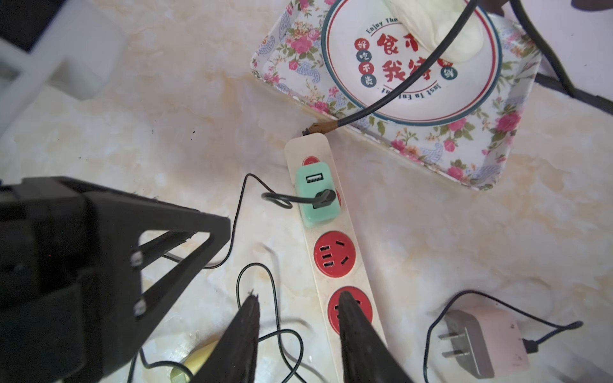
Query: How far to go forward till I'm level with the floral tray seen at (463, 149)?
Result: 171 mm ahead.
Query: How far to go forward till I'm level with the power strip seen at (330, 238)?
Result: 91 mm ahead.
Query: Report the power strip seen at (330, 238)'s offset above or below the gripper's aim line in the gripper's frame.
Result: Move the gripper 40 mm down.
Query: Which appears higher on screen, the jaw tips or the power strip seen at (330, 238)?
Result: In the picture, the power strip seen at (330, 238) appears higher than the jaw tips.
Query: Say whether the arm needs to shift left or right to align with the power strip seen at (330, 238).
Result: Right.
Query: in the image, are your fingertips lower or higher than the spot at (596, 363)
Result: The fingertips are higher in the image.
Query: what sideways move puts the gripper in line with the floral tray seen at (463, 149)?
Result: 183 mm to the right, roughly.
